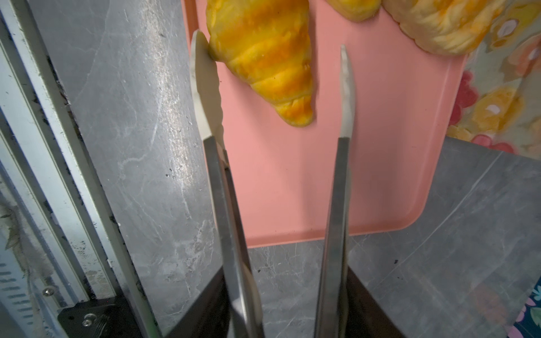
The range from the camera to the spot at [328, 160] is 8.7 inches.
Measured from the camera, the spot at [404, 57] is 7.7 inches away.
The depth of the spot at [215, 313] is 2.8 inches.
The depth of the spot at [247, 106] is 7.4 inches.
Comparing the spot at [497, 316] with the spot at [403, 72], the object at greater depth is the spot at [497, 316].
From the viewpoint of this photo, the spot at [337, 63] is 7.4 inches away.
